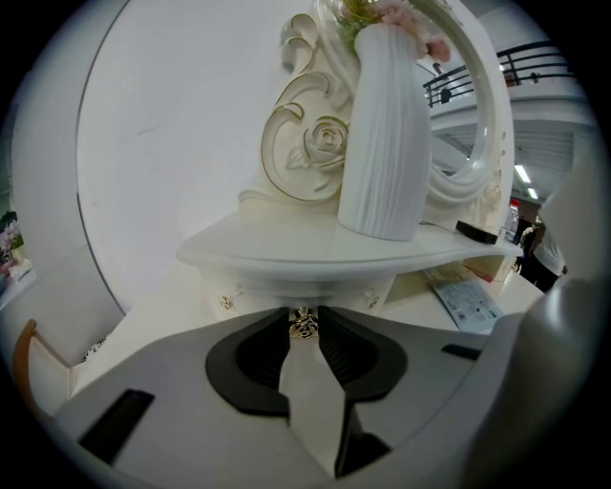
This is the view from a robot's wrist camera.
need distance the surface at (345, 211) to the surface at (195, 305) 20.0 cm.
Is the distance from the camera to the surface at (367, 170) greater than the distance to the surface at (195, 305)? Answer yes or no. No.
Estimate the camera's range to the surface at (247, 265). 9.5 cm.
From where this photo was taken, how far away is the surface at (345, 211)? 14.2 cm.
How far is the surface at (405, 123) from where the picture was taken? 8.6 cm.
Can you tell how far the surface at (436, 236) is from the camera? 15.6 cm.
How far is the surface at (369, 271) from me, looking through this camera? 8.7 cm.
